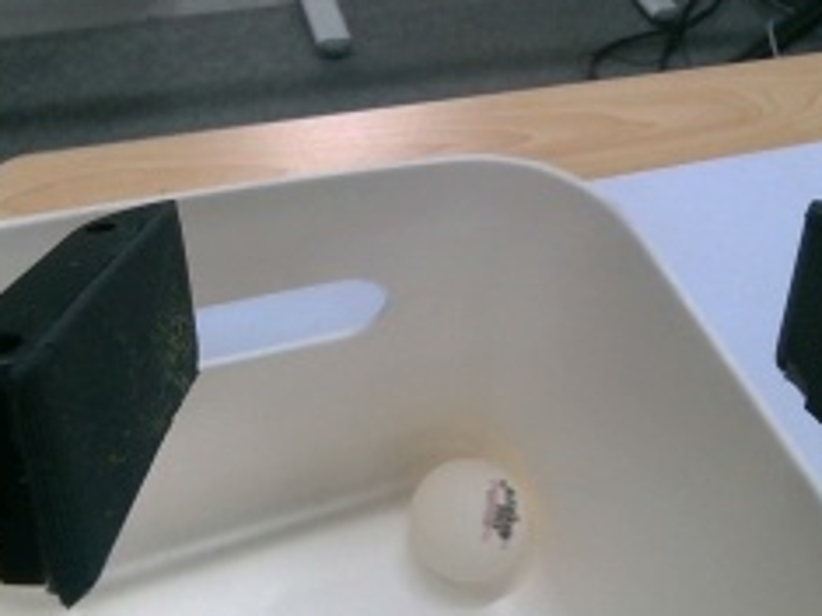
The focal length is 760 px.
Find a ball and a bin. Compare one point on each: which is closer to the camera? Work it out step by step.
Ball: pixel (473, 526), depth ≈ 26.6 cm
Bin: pixel (676, 470), depth ≈ 17.6 cm
Depths: 17.6 < 26.6
Answer: bin
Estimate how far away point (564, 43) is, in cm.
173.2
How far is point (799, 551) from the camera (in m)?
0.14
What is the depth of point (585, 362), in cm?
20.4
